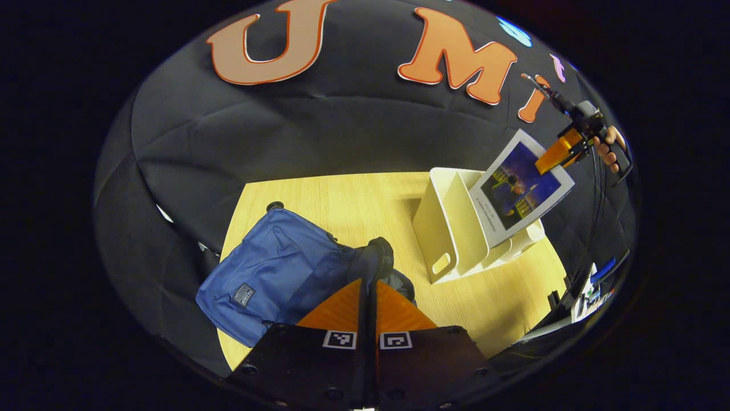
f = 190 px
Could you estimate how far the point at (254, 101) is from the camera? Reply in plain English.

Relative to the camera, the point at (254, 101) sits at a depth of 0.310 metres.

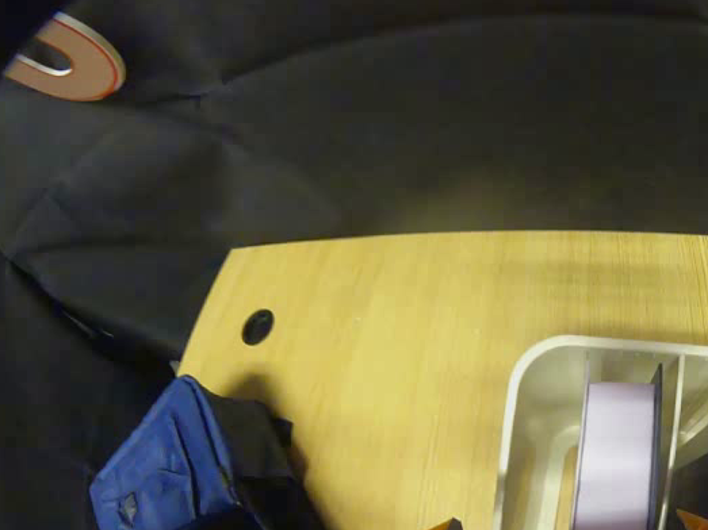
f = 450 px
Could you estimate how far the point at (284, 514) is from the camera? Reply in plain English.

Relative to the camera, the point at (284, 514) sits at a depth of 0.345 metres.

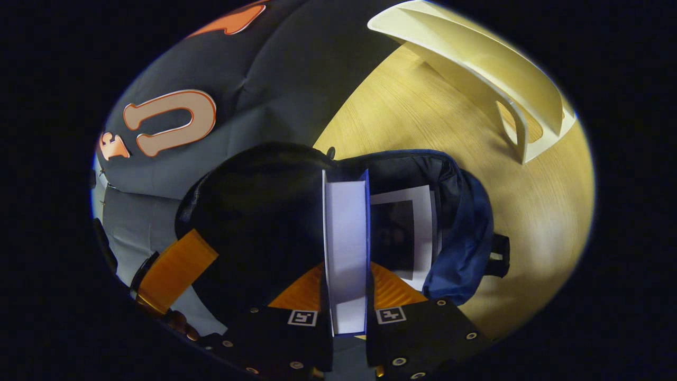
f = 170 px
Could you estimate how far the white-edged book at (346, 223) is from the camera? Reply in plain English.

Relative to the camera, the white-edged book at (346, 223) sits at a depth of 0.131 metres.

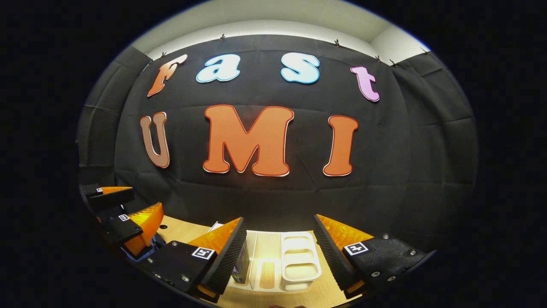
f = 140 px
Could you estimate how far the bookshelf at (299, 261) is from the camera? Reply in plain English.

Relative to the camera, the bookshelf at (299, 261) sits at a depth of 0.274 metres.

